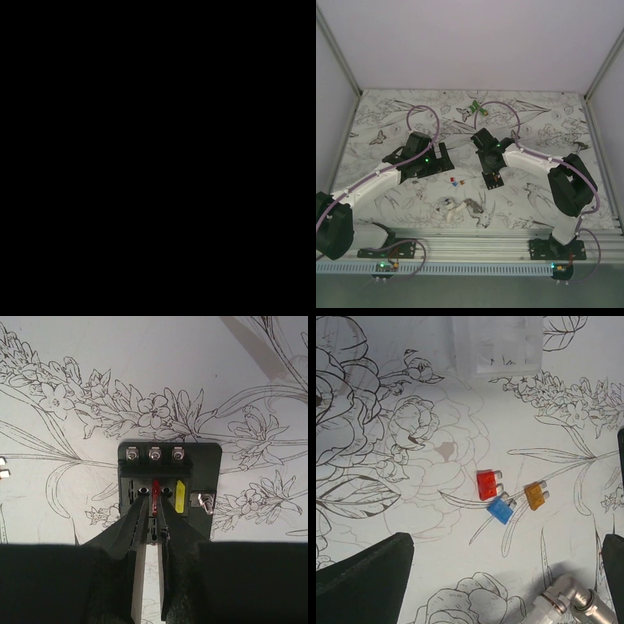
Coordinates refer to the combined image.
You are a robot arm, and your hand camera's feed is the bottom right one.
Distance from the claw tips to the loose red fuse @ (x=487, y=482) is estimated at 3.4 in.
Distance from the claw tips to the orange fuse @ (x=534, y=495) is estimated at 4.3 in.
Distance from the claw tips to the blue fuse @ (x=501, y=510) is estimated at 3.7 in.
